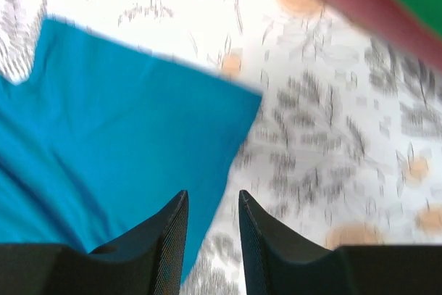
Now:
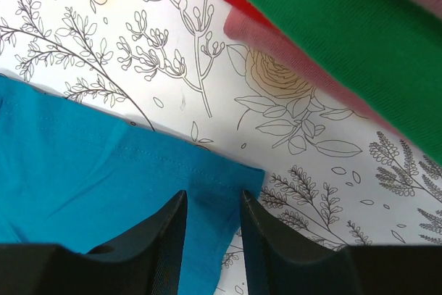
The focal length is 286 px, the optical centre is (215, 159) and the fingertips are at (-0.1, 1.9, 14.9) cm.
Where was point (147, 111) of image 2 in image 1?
[189, 26]
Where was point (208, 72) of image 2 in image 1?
out of view
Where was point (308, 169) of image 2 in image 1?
[317, 72]
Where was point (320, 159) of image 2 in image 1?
[327, 62]
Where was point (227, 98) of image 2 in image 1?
[256, 14]
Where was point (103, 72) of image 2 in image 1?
out of view
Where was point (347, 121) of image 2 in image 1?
[349, 29]
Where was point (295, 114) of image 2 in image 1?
[309, 26]
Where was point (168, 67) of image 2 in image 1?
out of view
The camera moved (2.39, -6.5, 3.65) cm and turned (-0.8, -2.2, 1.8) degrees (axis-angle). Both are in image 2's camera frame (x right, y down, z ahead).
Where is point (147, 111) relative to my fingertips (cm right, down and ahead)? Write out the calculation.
Match in image 1: (189, 26)
Lens distortion: small
With the camera's turn undone = (189, 26) rotated by (0.8, 2.2, -1.8) degrees = (196, 22)
Parallax in y = 22 - 111 = -89 px
Pixels from centre = 22 - 159 = -137 px
Depth = (focal length × move down - pixels from centre × move ahead) / parallax = (286 × (-6.5) - (-137) × 3.65) / (-89) = (-1859 - (-500.05)) / (-89) = -1358.95 / (-89) = 15.3 cm
Right of the camera = (x - centre x) × depth / focal length = (147 - 215) × 15.3 / 286 = -3.6 cm
Down from the camera = (y - centre y) × depth / focal length = (111 - 159) × 15.3 / 286 = -2.6 cm
Offset = (right, down, depth) - fingertips = (-3.6, -2.6, 15.3) - (-0.1, 1.9, 14.9) = (-3.5, -4.5, 0.4) cm
Between the fingers? no
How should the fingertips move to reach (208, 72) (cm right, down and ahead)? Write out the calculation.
Match in image 1: out of view, so can't triangulate
Depth ≈ 13.8 cm
Right of the camera = (x - centre x) × depth / focal length = (208 - 215) × 13.8 / 286 = -0.3 cm
Down from the camera = (y - centre y) × depth / focal length = (72 - 159) × 13.8 / 286 = -4.2 cm
Offset = (right, down, depth) - fingertips = (-0.3, -4.2, 13.8) - (-0.1, 1.9, 14.9) = (-0.2, -6.1, -1.1) cm
Between the fingers? no
